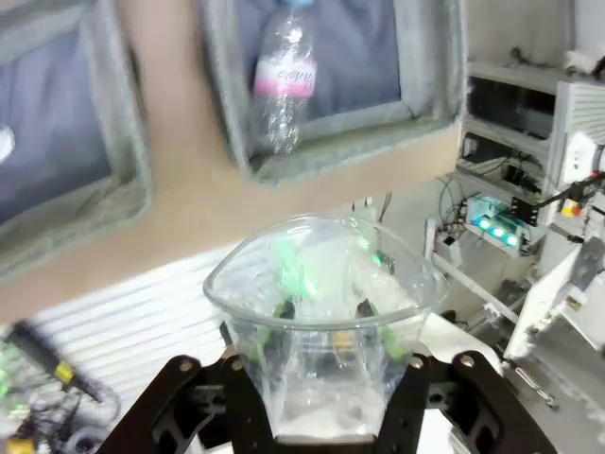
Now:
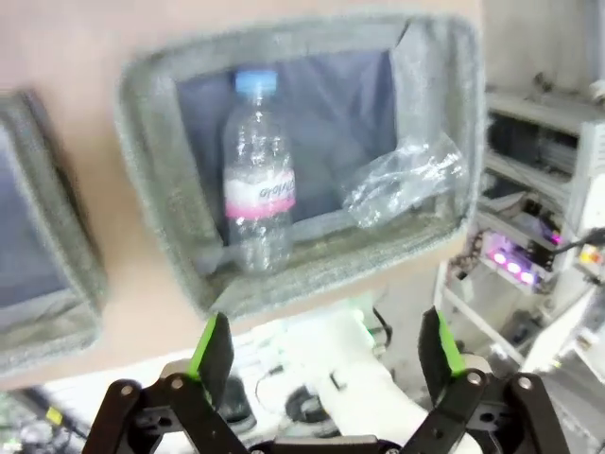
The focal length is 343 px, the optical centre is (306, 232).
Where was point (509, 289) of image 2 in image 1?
[496, 258]
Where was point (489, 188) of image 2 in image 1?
[471, 153]
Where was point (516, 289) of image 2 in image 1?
[503, 254]
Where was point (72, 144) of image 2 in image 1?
[136, 37]
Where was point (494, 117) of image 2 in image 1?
[475, 84]
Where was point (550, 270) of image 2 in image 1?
[535, 224]
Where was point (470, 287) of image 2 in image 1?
[458, 253]
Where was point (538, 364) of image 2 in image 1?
[530, 321]
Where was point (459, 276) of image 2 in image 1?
[447, 241]
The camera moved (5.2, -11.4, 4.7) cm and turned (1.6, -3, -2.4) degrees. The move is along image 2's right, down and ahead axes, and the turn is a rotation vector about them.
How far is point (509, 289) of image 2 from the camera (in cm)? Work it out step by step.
Same point in image 1: (496, 258)
Lens distortion: too large to triangulate
Depth by eye ≈ 256.6 cm
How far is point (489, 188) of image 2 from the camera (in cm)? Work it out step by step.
Same point in image 1: (471, 153)
Lens distortion: too large to triangulate
Depth by eye ≈ 150.7 cm
